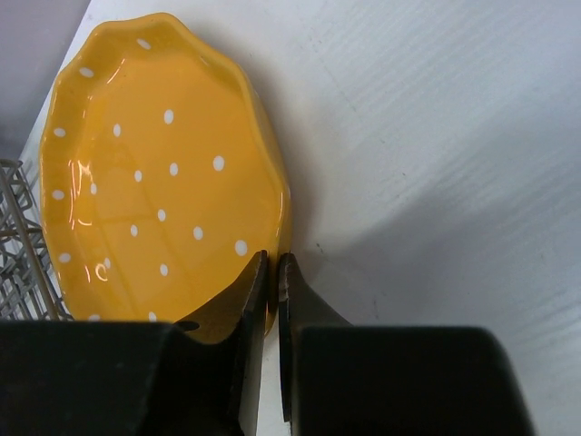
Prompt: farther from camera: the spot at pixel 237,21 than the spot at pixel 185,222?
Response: No

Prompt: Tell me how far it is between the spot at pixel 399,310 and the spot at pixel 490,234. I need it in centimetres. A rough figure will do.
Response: About 4 cm

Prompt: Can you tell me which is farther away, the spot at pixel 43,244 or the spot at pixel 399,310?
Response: The spot at pixel 43,244

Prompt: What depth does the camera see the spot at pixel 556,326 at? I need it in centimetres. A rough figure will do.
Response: About 11 cm

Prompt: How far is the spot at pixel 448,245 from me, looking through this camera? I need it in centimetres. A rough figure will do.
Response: About 12 cm

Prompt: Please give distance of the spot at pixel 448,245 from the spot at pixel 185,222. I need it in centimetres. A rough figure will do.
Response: About 13 cm

